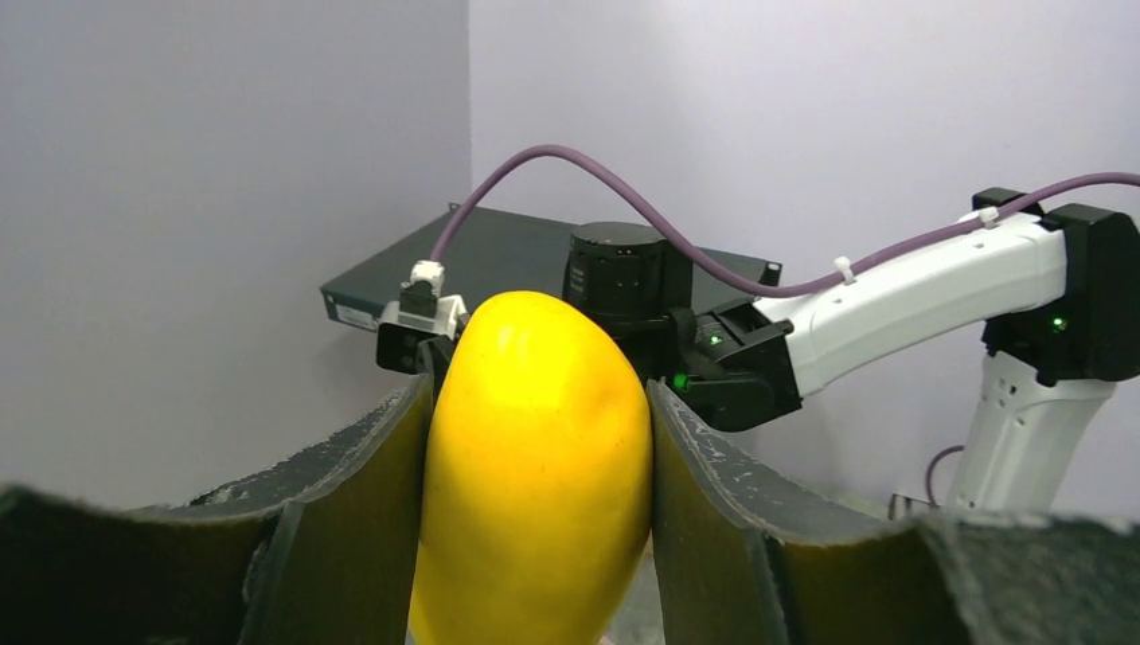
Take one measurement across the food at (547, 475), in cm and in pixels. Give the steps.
True size ≈ 4.7 cm
Edges: (427, 463), (650, 486)
Size in the image = sqrt((650 - 427)^2 + (486 - 463)^2) = 224 px
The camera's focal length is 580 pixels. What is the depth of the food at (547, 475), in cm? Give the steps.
Distance from the camera = focal length * true size / size in the image = 580 * 4.7 / 224 = 12.2 cm
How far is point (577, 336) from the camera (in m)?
0.126
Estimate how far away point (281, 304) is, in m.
0.694
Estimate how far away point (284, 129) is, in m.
0.643
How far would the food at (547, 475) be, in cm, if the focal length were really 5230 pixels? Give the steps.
Distance from the camera = focal length * true size / size in the image = 5230 * 4.7 / 224 = 109.7 cm
